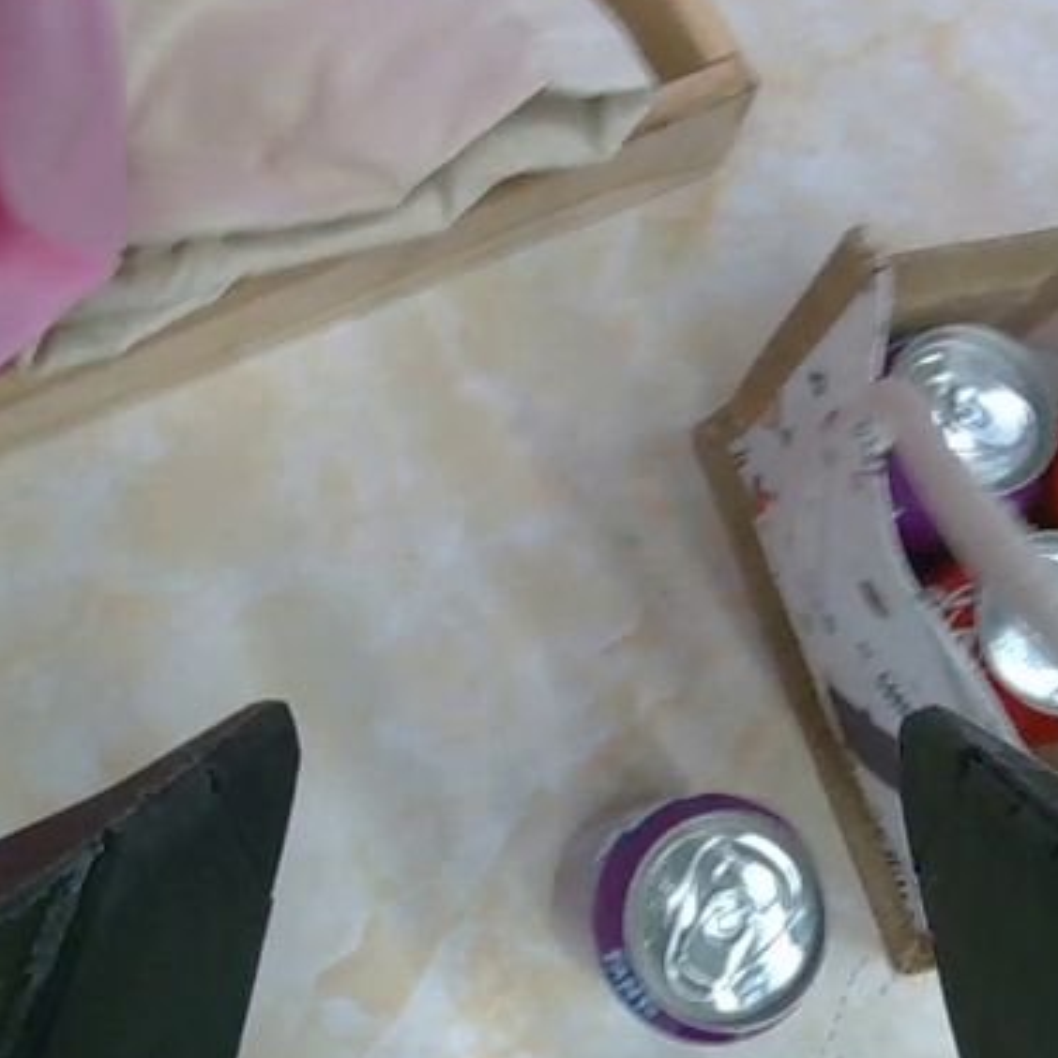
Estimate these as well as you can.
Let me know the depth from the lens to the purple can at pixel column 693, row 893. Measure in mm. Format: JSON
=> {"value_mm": 280}
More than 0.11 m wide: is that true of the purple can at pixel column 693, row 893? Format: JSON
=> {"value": false}
